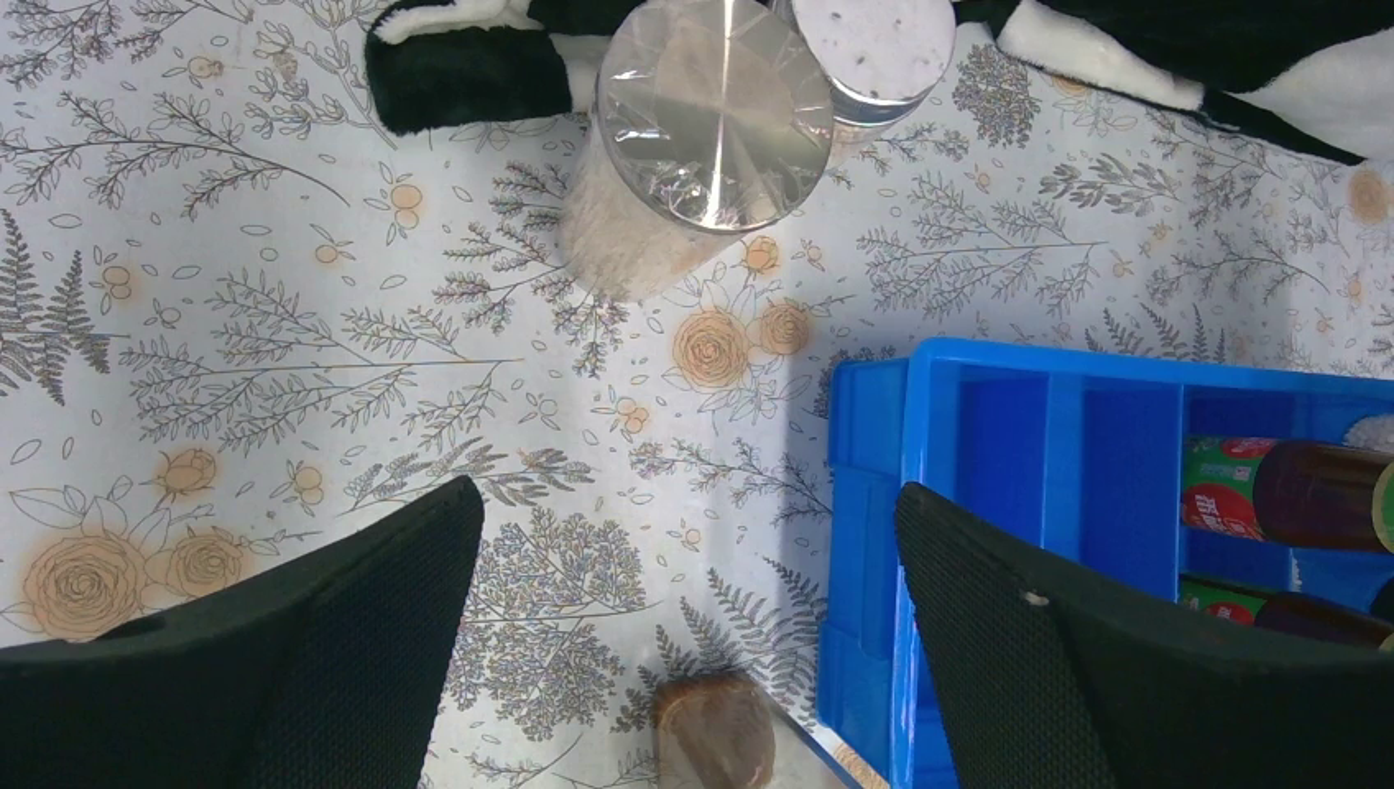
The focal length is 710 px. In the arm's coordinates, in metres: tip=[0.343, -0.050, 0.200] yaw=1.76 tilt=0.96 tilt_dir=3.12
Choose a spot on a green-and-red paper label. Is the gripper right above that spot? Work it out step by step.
Green-and-red paper label: pixel (1222, 459)
Spot straight below the gripper: (576, 462)
Error right in the image ≈ 0.315 m
Error up in the image ≈ 0.002 m
Image right, in the arm's axes = (cos(yaw), sin(yaw)) = (cos(1.76), sin(1.76)) = (-0.188, 0.982)
Image up, in the arm's axes = (-sin(yaw), cos(yaw)) = (-0.982, -0.188)
Move = error right × image right + error up × image up = 0.315 × (-0.188, 0.982) + 0.002 × (-0.982, -0.188) = (-0.061, 0.309) m
Goal = tip + move = (0.343, -0.050) + (-0.061, 0.309) = (0.282, 0.259) m
Length of the move = √((-0.061)² + 0.309²) = 0.315 m
Lined up (within 0.02 m)? 0.315 ≥ 0.02, so no
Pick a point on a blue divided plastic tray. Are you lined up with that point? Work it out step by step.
Blue divided plastic tray: pixel (1038, 431)
Spot straight below the gripper: (576, 462)
Error right in the image ≈ 0.213 m
Error up in the image ≈ 0.015 m
Image right, in the arm's axes = (cos(yaw), sin(yaw)) = (cos(1.76), sin(1.76)) = (-0.188, 0.982)
Image up, in the arm's axes = (-sin(yaw), cos(yaw)) = (-0.982, -0.188)
Move = error right × image right + error up × image up = 0.213 × (-0.188, 0.982) + 0.015 × (-0.982, -0.188) = (-0.055, 0.206) m
Goal = tip + move = (0.343, -0.050) + (-0.055, 0.206) = (0.288, 0.156) m
Length of the move = √((-0.055)² + 0.206²) = 0.213 m
Lined up (within 0.02 m)? 0.213 ≥ 0.02, so no
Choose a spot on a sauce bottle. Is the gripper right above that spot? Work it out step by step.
Sauce bottle: pixel (1299, 493)
Spot straight below the gripper: (576, 462)
Error right in the image ≈ 0.315 m
Error up in the image ≈ -0.013 m
Image right, in the arm's axes = (cos(yaw), sin(yaw)) = (cos(1.76), sin(1.76)) = (-0.188, 0.982)
Image up, in the arm's axes = (-sin(yaw), cos(yaw)) = (-0.982, -0.188)
Move = error right × image right + error up × image up = 0.315 × (-0.188, 0.982) + (-0.013) × (-0.982, -0.188) = (-0.046, 0.312) m
Goal = tip + move = (0.343, -0.050) + (-0.046, 0.312) = (0.297, 0.262) m
Length of the move = √((-0.046)² + 0.312²) = 0.315 m
Lined up (within 0.02 m)? 0.315 ≥ 0.02, so no
